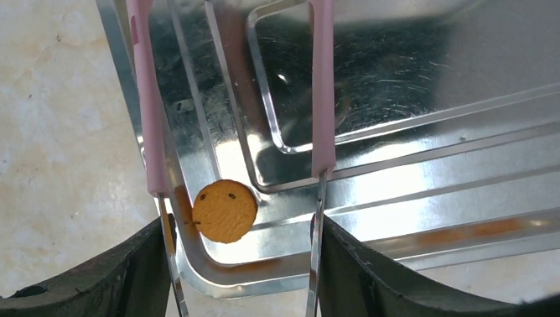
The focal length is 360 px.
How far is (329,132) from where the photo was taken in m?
0.13

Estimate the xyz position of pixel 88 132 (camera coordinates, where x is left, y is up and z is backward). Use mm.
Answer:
(134, 18, -244)

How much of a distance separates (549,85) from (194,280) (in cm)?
24.2

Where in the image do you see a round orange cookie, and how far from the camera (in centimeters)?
(225, 210), 23.3 centimeters

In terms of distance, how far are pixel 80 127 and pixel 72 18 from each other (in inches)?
2.83

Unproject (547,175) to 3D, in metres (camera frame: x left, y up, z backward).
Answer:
(-0.151, -0.010, -0.216)

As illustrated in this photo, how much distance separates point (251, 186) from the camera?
236 millimetres

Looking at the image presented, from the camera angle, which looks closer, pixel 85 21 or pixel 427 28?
pixel 427 28

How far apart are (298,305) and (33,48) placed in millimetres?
254

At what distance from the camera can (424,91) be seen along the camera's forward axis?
0.22 m

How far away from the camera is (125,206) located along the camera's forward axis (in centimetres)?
24.8

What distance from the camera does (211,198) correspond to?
0.766 ft

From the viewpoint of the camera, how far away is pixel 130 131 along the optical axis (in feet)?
0.79

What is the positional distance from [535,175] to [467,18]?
0.319 feet

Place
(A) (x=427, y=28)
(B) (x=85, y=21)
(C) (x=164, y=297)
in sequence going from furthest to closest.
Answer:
(B) (x=85, y=21), (A) (x=427, y=28), (C) (x=164, y=297)

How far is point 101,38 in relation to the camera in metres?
0.23

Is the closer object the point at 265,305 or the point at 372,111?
the point at 372,111

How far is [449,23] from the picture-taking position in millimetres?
211
